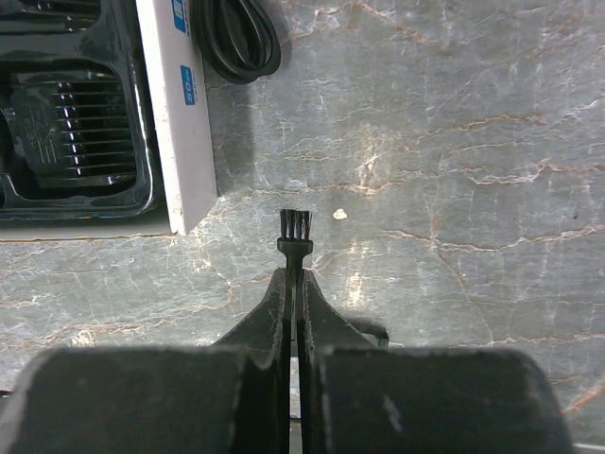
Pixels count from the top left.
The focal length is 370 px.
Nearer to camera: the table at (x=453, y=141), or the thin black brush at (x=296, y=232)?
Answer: the thin black brush
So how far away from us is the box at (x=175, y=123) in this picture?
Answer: 14.0 cm
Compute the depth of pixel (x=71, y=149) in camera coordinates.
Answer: 15.2 cm
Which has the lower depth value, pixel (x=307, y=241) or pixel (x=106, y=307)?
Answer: pixel (x=307, y=241)
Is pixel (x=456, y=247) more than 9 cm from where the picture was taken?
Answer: yes
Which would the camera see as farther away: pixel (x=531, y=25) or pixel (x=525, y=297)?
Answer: pixel (x=525, y=297)
